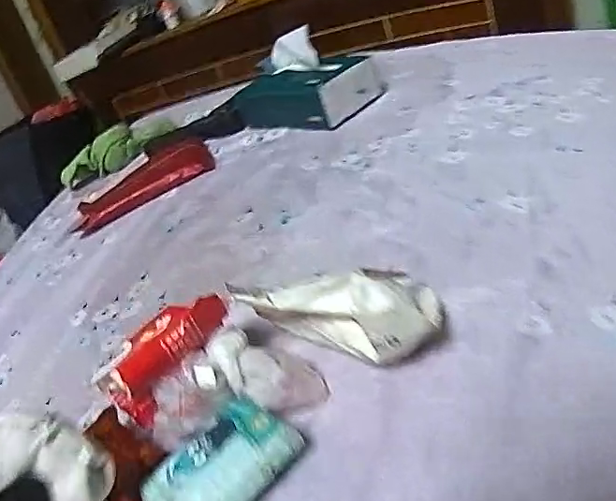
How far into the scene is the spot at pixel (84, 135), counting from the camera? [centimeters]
about 150.9 centimeters

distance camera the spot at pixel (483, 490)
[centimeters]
about 21.3 centimeters

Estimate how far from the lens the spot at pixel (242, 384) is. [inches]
about 11.7 inches

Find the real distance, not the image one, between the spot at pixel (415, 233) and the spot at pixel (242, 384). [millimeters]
about 158 millimeters

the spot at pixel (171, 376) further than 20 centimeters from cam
yes

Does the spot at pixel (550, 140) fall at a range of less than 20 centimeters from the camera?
no

